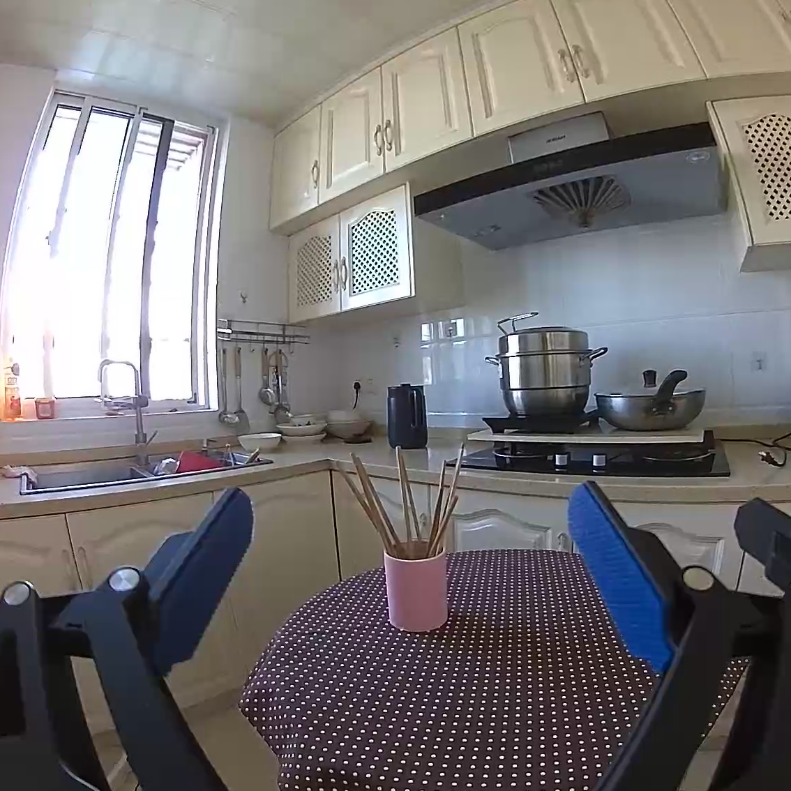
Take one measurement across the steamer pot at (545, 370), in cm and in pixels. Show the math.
True size ≈ 26.0 cm
Opposite edges: (533, 417), (550, 325)
Apparent size = √((550 − 533)² + (417 − 325)²) = 94 px
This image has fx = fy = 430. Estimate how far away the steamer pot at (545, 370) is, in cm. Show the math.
Depth = focal length × true size ÷ apparent size = 430 × 26.0 ÷ 94 = 118.9 cm
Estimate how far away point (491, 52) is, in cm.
112.4
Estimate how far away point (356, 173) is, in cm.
152.4
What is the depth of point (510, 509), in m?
0.98
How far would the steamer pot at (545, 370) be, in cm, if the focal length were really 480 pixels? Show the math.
Depth = focal length × true size ÷ apparent size = 480 × 26.0 ÷ 94 = 132.8 cm
